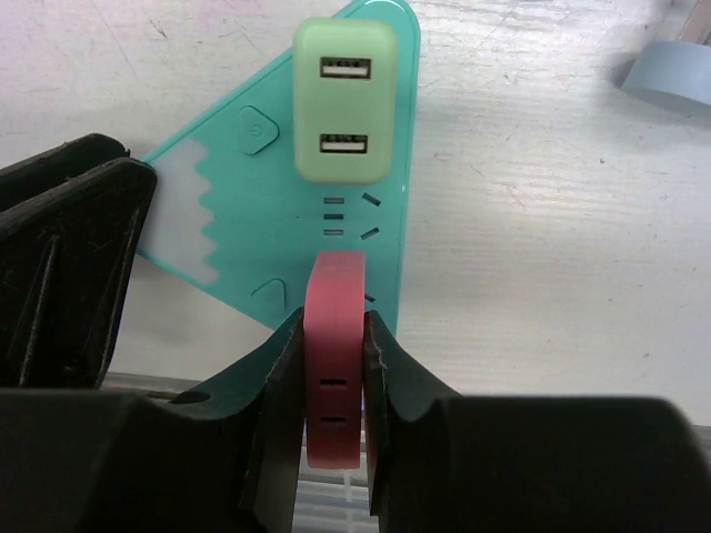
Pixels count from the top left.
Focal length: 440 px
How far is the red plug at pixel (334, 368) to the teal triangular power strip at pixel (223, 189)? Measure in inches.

3.4 inches.

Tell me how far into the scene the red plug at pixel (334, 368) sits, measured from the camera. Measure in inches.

4.8 inches.

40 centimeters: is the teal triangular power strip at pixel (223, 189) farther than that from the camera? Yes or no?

No.

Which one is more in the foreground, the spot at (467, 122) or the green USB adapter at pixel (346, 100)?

The green USB adapter at pixel (346, 100).

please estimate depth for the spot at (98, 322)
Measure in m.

0.153 meters.

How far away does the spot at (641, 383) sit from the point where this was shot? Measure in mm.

222 millimeters.

